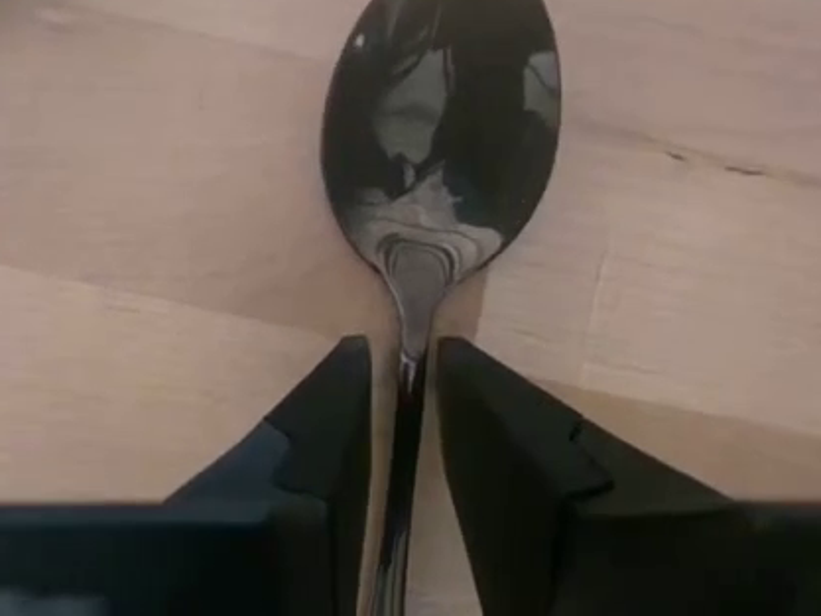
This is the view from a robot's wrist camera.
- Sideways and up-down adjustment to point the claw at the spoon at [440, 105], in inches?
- right: 0.1 in, then up: 1.7 in
